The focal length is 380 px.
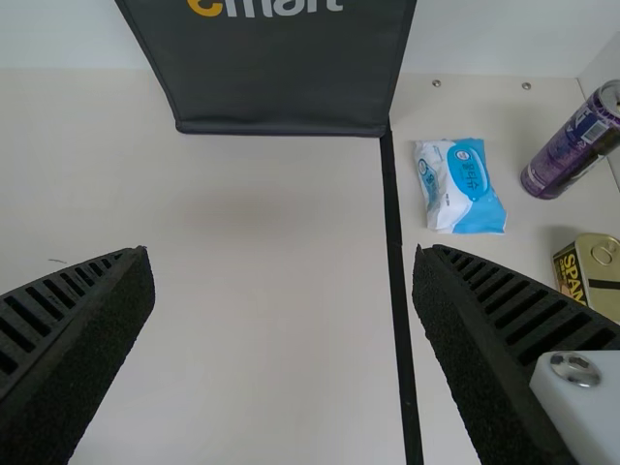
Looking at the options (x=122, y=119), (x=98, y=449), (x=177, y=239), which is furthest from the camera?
(x=122, y=119)

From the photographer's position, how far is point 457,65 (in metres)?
0.586

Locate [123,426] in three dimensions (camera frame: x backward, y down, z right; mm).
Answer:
(-380, 196, -189)

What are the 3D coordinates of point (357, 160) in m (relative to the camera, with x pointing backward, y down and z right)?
(-0.522, -0.098, 0.065)

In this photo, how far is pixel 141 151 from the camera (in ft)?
1.712

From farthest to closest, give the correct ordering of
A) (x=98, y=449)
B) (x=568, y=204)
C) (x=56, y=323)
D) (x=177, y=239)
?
(x=568, y=204) > (x=177, y=239) > (x=98, y=449) > (x=56, y=323)

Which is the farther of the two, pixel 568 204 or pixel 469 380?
pixel 568 204

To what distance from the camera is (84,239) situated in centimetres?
46.5

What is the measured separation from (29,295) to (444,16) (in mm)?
586

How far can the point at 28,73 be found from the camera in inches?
22.86

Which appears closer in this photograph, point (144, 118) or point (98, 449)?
point (98, 449)

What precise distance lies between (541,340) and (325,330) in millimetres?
364

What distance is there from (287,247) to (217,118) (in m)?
0.208

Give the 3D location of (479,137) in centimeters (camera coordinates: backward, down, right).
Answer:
(-54.5, -13.7, 24.3)

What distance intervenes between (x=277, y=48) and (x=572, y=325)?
0.412m

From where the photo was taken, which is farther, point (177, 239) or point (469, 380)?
point (177, 239)

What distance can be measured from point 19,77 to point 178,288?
0.441 metres

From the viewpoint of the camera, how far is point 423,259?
106 mm

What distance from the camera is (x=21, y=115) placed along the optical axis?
1.790 feet

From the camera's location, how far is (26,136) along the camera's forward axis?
53.0 centimetres

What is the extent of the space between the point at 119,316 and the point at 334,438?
0.349 meters

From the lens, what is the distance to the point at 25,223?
47.3 cm

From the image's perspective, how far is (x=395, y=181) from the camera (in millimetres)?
509
